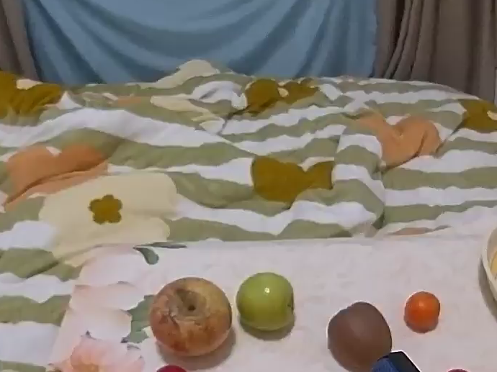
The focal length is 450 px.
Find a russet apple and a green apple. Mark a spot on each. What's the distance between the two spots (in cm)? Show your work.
Russet apple: pixel (191, 316), depth: about 36.9 cm
Green apple: pixel (265, 301), depth: about 38.6 cm
Offset in the image plane: about 6.6 cm
Depth offset = 38.6 - 36.9 = 1.7 cm
Total distance = sqrt(offset in the image plane^2 + depth offset^2) = sqrt(6.6^2 + 1.7^2) = 6.8 cm
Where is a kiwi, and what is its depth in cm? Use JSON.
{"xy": [359, 336], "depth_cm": 34.9}
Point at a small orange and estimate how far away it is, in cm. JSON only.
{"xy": [422, 311], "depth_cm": 36.9}
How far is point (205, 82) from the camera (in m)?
1.308
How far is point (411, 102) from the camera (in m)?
1.155
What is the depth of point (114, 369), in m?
0.396
